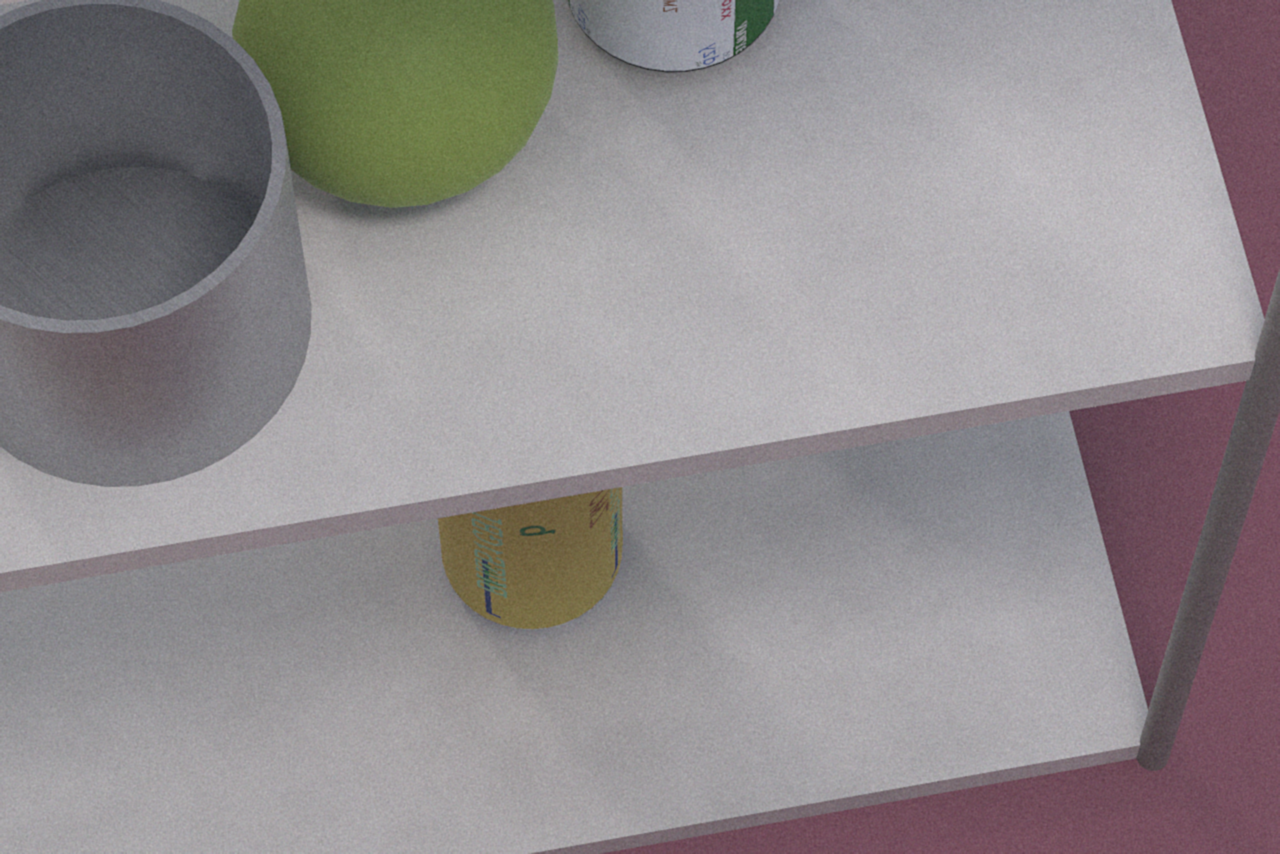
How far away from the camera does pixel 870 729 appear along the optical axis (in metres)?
1.15

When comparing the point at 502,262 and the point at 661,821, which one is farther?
the point at 661,821

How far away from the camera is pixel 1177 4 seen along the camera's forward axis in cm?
127.1

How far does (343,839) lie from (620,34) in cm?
28.8

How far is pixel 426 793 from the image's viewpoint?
3.743 ft

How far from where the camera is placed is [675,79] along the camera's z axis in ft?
3.17

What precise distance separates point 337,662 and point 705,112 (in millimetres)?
264

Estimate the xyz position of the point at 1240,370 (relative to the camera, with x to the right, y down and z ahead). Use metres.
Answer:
(0.140, -0.013, 0.937)

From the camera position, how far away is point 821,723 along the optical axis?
3.775 ft

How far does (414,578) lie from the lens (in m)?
1.17

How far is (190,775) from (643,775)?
12.9 cm

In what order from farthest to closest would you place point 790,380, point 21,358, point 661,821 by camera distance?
point 661,821 → point 790,380 → point 21,358

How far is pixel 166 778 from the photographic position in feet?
3.75

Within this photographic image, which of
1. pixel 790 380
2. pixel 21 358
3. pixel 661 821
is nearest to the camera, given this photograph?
pixel 21 358

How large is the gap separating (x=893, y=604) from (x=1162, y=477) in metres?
0.10

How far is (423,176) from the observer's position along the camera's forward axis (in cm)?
91.1

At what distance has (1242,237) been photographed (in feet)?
4.05

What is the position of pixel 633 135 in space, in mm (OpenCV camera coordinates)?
(-2, -70, 960)

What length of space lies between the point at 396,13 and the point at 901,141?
0.14 metres

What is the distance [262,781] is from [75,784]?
0.175ft

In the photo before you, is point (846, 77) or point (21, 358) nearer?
point (21, 358)

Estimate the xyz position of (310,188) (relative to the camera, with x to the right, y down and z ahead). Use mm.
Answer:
(-78, -57, 954)

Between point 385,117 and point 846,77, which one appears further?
point 846,77
